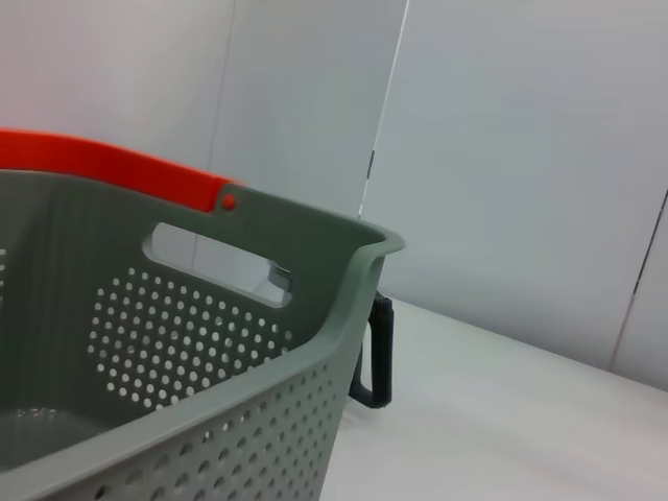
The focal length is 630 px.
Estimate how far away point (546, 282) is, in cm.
86.9
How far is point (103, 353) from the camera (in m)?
0.420
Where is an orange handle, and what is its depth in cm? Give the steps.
Position in the image: (116, 168)
Endpoints: (110, 183), (118, 146)
Size in the image = sqrt((118 - 110)**2 + (183 - 146)**2) = 38 px
Physical size ~ 2.4 cm
Distance from the camera = focal length * physical size / size in the image = 630 * 2.4 / 38 = 39.8 cm
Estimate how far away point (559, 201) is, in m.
0.850
